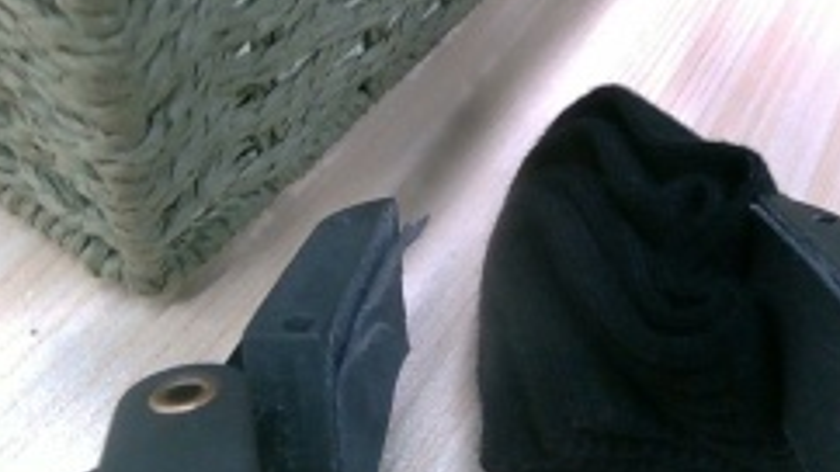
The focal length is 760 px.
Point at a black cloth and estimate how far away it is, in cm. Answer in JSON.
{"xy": [630, 352], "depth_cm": 9.1}
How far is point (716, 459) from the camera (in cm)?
9.4
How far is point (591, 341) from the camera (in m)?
0.095
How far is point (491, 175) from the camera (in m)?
0.160
